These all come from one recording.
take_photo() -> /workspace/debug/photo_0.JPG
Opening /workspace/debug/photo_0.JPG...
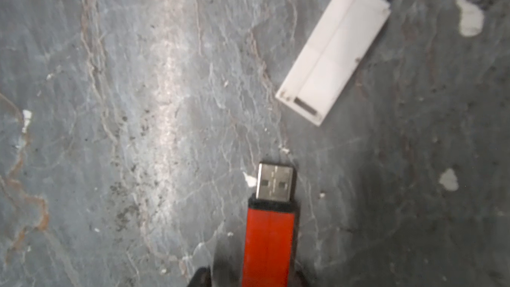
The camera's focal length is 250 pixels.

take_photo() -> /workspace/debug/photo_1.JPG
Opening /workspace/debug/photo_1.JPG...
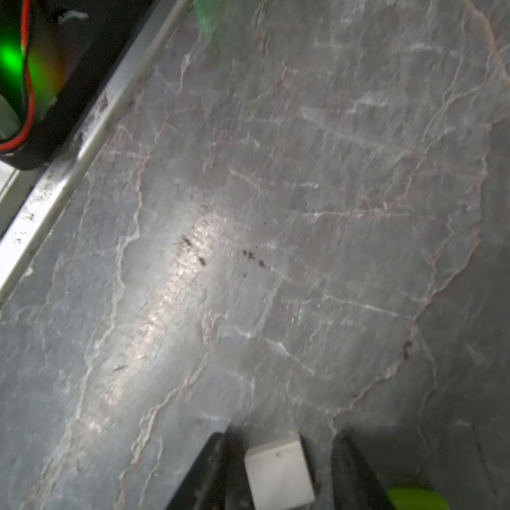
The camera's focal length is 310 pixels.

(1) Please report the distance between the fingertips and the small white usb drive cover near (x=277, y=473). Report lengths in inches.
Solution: 0.3 inches
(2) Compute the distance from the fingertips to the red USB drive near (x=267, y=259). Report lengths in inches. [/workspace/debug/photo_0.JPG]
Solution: 0.5 inches
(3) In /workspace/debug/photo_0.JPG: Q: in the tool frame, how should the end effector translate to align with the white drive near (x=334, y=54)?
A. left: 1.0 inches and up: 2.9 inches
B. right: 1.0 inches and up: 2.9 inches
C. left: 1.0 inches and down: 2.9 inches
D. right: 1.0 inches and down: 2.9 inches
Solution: B
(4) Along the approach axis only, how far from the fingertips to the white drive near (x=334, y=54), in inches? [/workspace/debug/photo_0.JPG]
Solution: 0.9 inches
